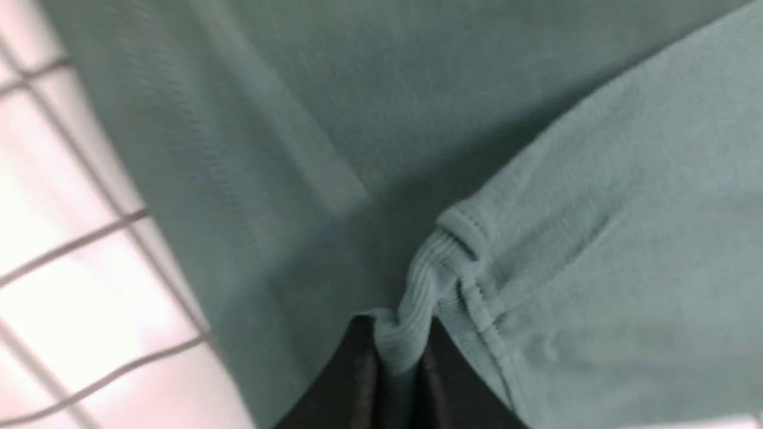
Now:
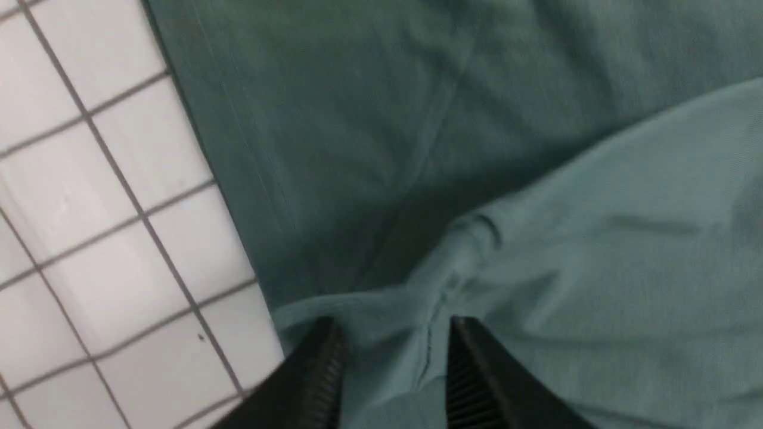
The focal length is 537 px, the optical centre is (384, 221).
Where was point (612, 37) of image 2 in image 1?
out of view
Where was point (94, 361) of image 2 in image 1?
out of view
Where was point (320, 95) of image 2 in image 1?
out of view
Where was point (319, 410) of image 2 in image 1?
on the gripper
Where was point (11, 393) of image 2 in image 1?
out of view
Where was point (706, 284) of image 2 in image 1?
out of view
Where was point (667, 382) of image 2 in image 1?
out of view
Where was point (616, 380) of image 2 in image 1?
out of view
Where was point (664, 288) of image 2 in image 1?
out of view
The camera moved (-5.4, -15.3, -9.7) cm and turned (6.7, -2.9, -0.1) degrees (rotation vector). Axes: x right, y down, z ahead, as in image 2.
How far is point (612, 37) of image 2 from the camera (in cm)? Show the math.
Same point in image 1: out of view, so can't triangulate
Depth ≈ 17.8 cm
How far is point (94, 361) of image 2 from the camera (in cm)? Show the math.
Same point in image 1: out of view, so can't triangulate
Depth ≈ 22.3 cm
